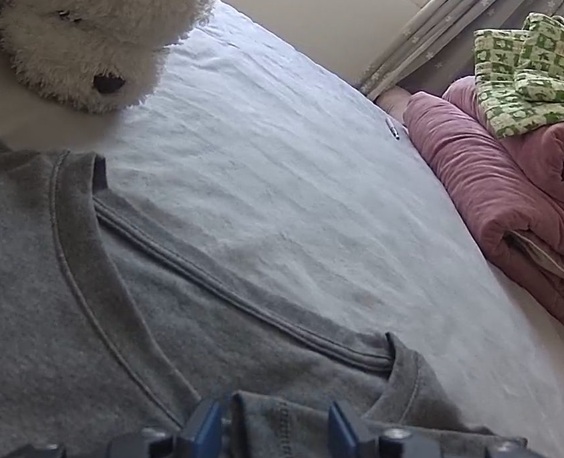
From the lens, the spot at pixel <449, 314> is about 40.3 centimeters away.
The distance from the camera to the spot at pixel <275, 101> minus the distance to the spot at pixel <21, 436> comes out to 49.8 centimeters.
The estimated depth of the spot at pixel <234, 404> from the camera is 16.5 centimeters.
